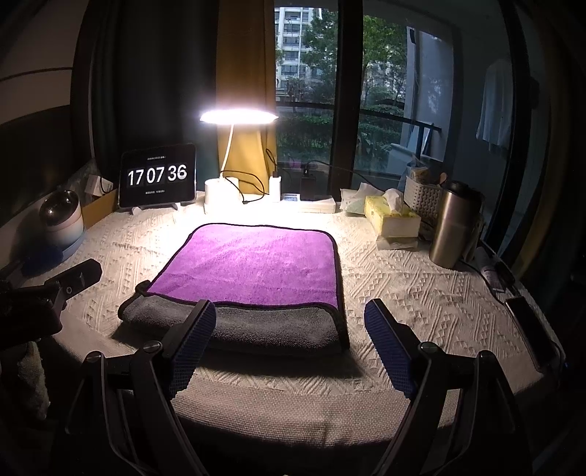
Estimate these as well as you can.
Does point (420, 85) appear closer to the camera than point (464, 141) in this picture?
Nope.
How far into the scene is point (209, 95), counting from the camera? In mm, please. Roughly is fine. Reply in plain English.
Around 496 mm.
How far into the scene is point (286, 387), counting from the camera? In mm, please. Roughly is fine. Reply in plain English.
Somewhere near 200 mm.
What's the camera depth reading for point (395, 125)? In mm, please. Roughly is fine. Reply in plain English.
Depth: 2157 mm.
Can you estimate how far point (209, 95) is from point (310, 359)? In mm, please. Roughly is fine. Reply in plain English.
It comes to 639 mm.
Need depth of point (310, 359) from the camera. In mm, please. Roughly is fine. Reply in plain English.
234 mm.
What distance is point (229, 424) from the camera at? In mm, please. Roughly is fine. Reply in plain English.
About 157 mm.
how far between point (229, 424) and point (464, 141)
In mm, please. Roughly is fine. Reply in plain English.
The distance is about 2461 mm.
